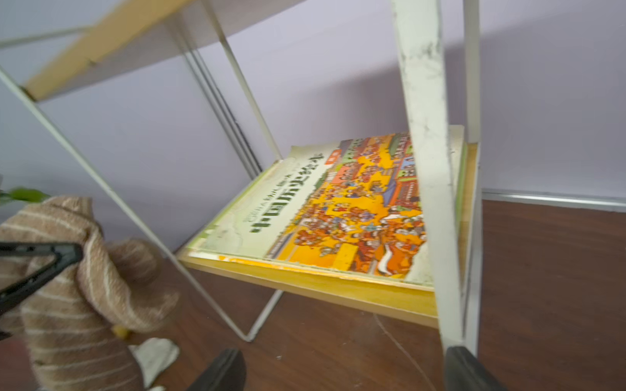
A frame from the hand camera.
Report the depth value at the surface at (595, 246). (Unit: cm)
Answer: approx. 30.5cm
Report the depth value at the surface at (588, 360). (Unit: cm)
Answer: approx. 22.5cm
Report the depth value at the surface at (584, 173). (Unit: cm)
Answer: approx. 34.8cm
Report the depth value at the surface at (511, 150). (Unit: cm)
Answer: approx. 38.5cm
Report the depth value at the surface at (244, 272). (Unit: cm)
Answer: approx. 22.0cm
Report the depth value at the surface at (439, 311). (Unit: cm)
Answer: approx. 11.7cm
